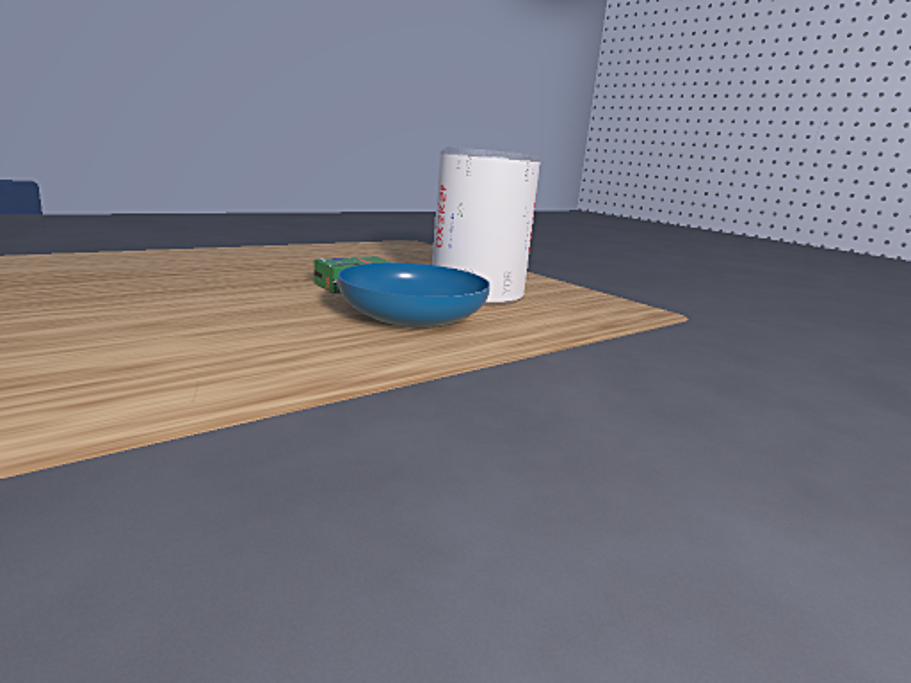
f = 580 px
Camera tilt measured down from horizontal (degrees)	18
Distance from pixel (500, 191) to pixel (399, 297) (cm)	12.4
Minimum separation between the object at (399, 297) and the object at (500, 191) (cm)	0.7
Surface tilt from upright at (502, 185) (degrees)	0
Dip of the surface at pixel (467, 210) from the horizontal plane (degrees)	90
